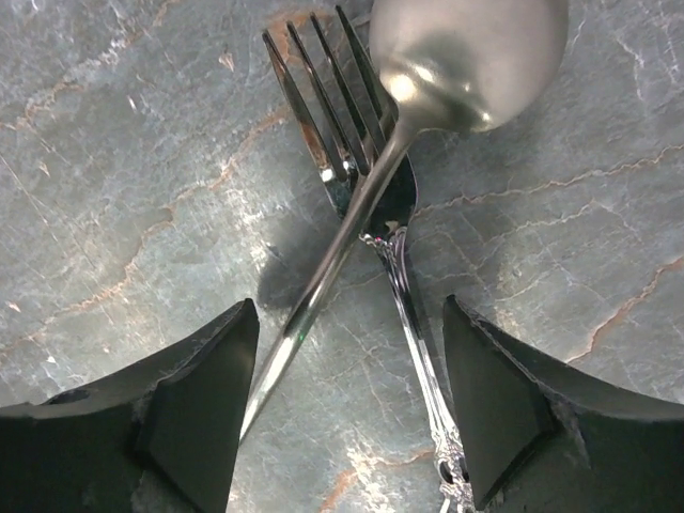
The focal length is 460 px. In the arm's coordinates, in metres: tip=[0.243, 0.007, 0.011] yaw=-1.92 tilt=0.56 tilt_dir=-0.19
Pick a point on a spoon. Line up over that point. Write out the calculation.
Spoon: at (465, 53)
Spot straight below the gripper: (352, 301)
Offset right in the picture ≈ 0.028 m
Offset up in the picture ≈ 0.074 m
Picture right, in the arm's axes = (cos(yaw), sin(yaw)) = (cos(-1.92), sin(-1.92)) = (-0.342, -0.940)
Picture up, in the arm's axes = (-sin(yaw), cos(yaw)) = (0.940, -0.342)
Move = offset right × picture right + offset up × picture up = 0.028 × (-0.342, -0.940) + 0.074 × (0.940, -0.342) = (0.060, -0.052) m
Goal = tip + move = (0.243, 0.007) + (0.060, -0.052) = (0.303, -0.045) m
Distance to move = √(0.060² + (-0.052)²) = 0.079 m
Lined up before the move (within 0.02 m)? 0.079 ≥ 0.02, so no
